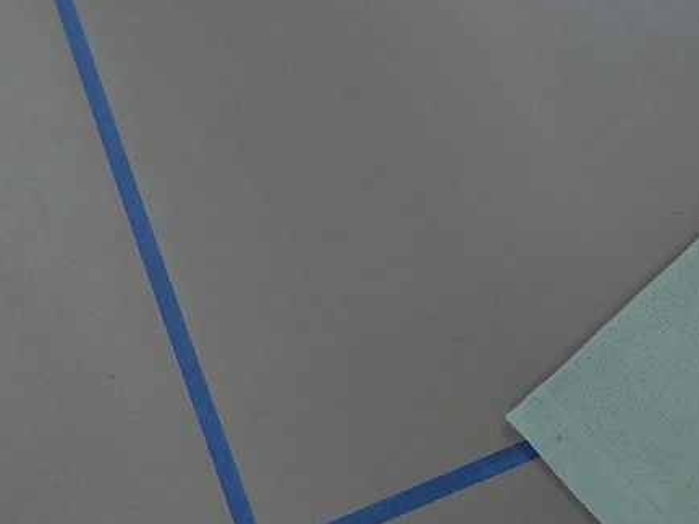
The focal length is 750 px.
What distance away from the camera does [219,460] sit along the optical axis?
1.243 ft

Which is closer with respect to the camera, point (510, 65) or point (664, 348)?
point (664, 348)

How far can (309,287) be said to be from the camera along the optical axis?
0.390 meters

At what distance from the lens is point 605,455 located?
0.351 metres

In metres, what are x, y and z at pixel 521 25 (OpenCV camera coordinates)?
(0.093, -0.128, 0.402)

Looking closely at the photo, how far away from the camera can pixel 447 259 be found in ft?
1.255

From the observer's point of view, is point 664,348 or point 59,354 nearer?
point 664,348

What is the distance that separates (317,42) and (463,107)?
0.088 meters

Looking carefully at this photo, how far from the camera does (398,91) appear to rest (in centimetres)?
40.4

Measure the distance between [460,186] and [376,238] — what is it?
51 millimetres

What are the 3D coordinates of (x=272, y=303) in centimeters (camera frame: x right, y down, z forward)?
(-3.9, 2.1, 39.1)

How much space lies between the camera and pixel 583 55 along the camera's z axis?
394mm

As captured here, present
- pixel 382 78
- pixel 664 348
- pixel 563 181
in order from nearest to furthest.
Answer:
pixel 664 348 → pixel 563 181 → pixel 382 78

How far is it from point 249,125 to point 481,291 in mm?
153

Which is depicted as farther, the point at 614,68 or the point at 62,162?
the point at 62,162

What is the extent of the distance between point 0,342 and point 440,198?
0.240 meters

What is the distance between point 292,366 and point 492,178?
14.1 centimetres

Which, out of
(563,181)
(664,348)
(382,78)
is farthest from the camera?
(382,78)

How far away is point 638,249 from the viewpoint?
0.370 metres

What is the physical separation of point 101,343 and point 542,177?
24.3 cm

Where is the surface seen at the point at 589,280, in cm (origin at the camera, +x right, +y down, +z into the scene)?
(12.1, 0.9, 37.0)

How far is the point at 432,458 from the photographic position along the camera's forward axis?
364 mm

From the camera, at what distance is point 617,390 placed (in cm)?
35.6
